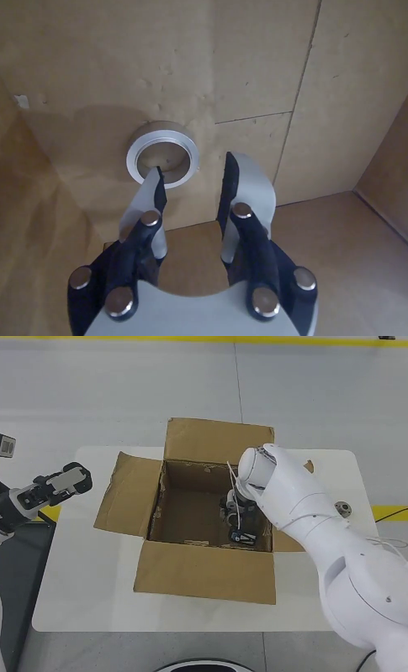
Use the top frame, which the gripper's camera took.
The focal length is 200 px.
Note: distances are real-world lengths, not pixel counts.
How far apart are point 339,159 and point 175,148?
16.6cm

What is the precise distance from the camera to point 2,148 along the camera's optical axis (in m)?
0.087

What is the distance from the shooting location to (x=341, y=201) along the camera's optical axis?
0.729 ft

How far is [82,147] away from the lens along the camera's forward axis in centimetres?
12.6

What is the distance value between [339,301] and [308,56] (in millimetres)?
184

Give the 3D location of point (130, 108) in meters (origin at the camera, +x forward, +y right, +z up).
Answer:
(0.117, -0.047, 0.035)

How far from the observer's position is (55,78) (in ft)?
0.315

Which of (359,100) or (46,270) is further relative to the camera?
(359,100)

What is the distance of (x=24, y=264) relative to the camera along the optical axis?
9.0cm

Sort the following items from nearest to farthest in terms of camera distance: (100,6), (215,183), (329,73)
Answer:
(100,6)
(329,73)
(215,183)

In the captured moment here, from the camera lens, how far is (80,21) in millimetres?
83

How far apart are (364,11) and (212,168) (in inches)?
5.86

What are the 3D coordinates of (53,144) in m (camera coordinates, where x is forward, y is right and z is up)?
(0.119, -0.098, 0.014)

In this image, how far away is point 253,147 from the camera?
0.161 meters

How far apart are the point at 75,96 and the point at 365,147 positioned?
24.9 centimetres

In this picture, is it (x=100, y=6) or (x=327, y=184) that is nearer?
(x=100, y=6)

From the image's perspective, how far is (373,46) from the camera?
0.123 m

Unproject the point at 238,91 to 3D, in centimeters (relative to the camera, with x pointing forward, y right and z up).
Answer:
(12.6, 2.2, 4.9)

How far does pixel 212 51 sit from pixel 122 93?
0.058 meters

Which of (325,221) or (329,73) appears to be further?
(325,221)

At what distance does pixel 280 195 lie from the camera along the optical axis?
21.0 cm

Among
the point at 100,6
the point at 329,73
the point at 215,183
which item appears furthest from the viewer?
the point at 215,183

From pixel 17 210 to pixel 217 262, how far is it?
0.498 feet
